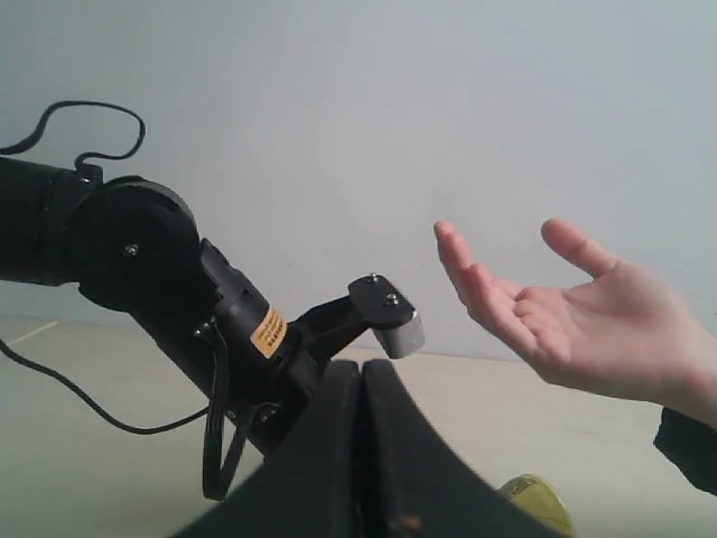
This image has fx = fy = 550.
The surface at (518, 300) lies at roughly 32.4 cm from the camera.
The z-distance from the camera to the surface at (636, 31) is 57.1 cm.
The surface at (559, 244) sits 35.0 cm from the camera.
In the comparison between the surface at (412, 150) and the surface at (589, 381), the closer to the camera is the surface at (589, 381).
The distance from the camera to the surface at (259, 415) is 30.9 cm.
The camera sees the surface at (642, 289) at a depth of 29.9 cm.
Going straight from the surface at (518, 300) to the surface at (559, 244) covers 5.3 cm.
